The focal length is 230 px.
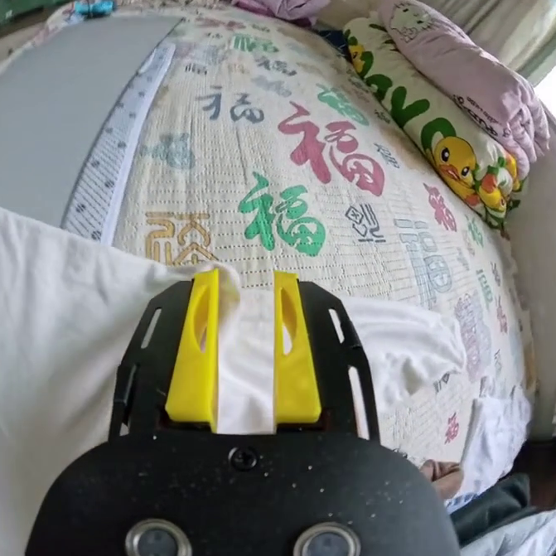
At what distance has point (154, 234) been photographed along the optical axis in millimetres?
276

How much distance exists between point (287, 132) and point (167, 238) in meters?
0.365

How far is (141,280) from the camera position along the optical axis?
248 mm

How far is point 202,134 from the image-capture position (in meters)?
0.368

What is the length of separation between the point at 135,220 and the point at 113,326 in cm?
14.3

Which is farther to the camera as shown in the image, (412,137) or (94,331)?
(412,137)

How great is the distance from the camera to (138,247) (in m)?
0.263

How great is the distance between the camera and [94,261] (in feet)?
0.740

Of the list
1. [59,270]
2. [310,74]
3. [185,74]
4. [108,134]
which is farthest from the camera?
[310,74]

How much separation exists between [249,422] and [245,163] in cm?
39.1

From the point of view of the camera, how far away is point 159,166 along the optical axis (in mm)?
312

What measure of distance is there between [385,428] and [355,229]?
1.158 ft

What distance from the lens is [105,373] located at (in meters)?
0.201

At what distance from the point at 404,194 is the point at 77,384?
0.773 m

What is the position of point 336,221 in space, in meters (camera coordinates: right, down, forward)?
(0.108, -0.101, 0.414)

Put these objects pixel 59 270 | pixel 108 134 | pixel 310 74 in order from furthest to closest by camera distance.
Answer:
1. pixel 310 74
2. pixel 108 134
3. pixel 59 270

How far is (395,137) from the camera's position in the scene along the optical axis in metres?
0.738

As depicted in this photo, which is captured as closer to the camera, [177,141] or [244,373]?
[244,373]

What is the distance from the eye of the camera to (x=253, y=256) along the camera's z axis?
1.052 feet

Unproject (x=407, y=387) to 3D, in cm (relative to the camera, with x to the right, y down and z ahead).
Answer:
(22.9, 18.6, 35.2)

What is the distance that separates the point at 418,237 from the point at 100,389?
2.208ft

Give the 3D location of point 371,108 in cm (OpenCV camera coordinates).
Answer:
(40.1, -68.2, 77.5)

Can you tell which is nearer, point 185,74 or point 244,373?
point 244,373
